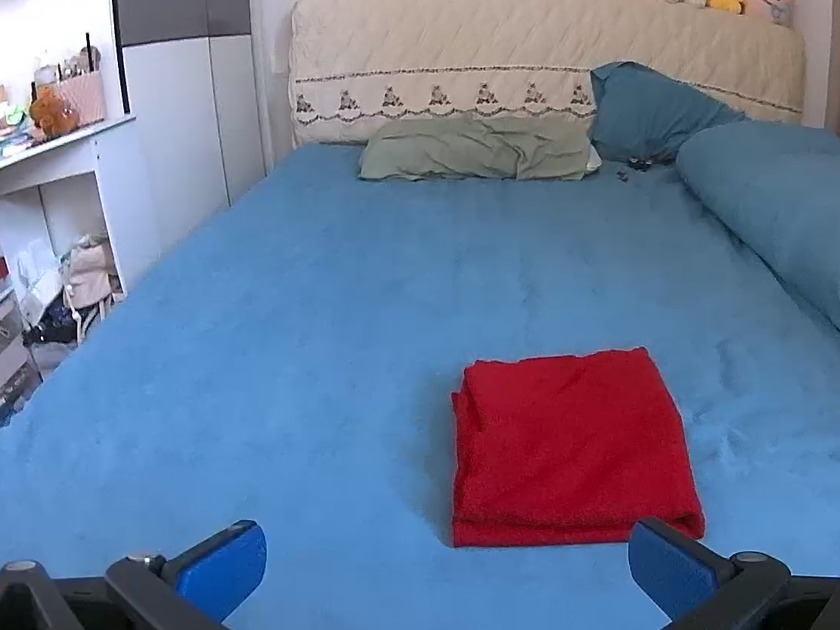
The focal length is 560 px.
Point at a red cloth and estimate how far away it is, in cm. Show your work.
Position in the image: (572, 450)
Edge pixels: (456, 453), (684, 442)
Size in pixels = sqrt((684 - 456)^2 + (453 - 442)^2) = 228 px
Real size: about 21.9 cm
Depth = focal length * real size / size in pixels = 560 * 21.9 / 228 = 53.8 cm
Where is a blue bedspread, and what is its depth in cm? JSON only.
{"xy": [278, 374], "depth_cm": 66.3}
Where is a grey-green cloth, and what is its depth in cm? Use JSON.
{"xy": [463, 146], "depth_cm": 138.3}
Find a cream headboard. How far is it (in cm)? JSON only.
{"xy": [383, 54], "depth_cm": 156.5}
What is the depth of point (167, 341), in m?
0.727
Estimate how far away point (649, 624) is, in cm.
37.9
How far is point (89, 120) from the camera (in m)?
0.944
